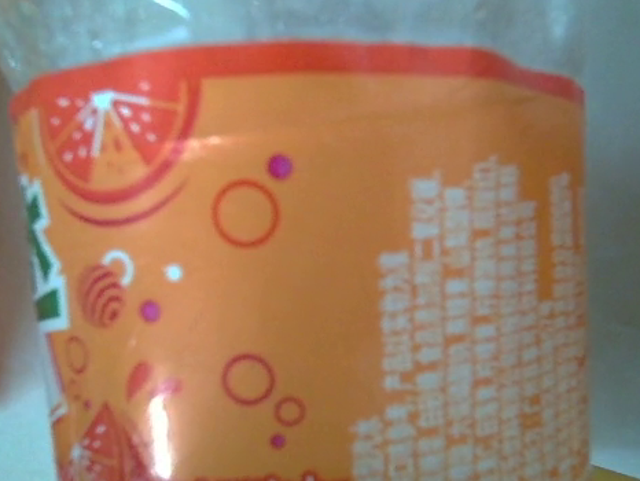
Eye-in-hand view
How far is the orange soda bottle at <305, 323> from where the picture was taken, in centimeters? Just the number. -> 4.8
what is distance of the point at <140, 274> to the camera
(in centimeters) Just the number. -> 5.0
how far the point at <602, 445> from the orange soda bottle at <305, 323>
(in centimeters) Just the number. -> 7.8
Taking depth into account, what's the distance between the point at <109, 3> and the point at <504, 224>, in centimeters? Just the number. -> 4.5
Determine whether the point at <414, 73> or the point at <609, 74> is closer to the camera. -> point at <414, 73>
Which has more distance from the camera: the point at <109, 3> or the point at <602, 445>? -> point at <602, 445>
